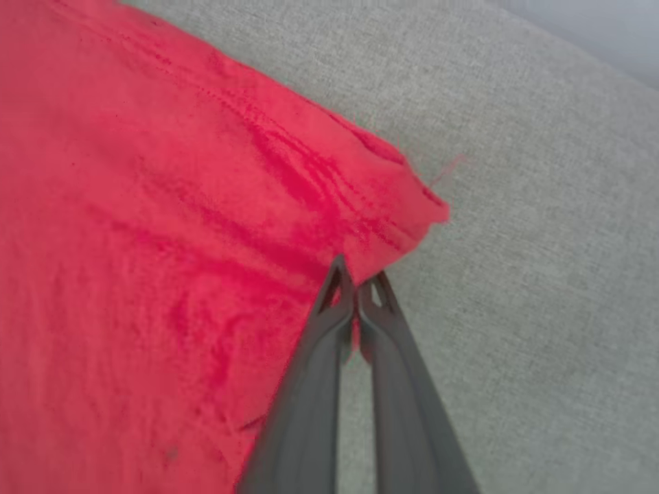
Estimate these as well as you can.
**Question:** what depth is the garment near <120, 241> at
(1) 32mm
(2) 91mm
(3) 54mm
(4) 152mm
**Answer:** (4)

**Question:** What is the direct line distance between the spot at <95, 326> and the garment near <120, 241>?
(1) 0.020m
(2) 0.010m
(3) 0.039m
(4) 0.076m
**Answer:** (3)

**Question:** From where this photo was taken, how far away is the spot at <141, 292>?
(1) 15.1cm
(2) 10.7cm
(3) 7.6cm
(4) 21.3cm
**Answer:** (1)

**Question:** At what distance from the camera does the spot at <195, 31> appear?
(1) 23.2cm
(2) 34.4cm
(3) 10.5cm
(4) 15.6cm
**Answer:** (4)

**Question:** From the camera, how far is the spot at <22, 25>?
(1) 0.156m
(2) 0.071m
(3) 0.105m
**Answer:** (1)

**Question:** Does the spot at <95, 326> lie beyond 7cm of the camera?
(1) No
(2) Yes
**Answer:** (2)

